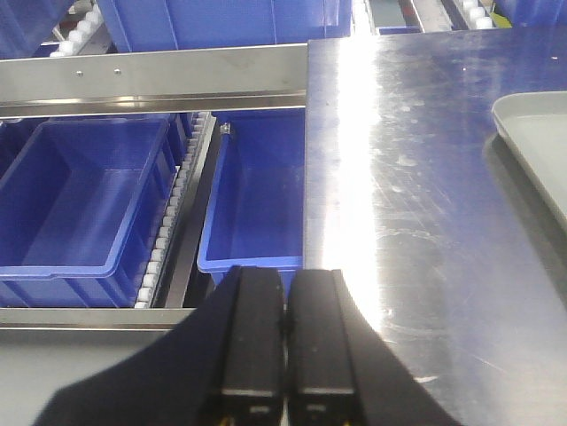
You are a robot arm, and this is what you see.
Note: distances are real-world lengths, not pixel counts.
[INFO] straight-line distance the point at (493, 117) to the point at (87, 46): 0.550 m
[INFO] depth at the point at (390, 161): 0.326 m
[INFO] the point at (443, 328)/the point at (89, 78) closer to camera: the point at (443, 328)
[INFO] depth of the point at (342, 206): 0.289 m
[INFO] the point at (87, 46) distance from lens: 0.637 m
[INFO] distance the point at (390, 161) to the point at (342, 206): 0.063 m
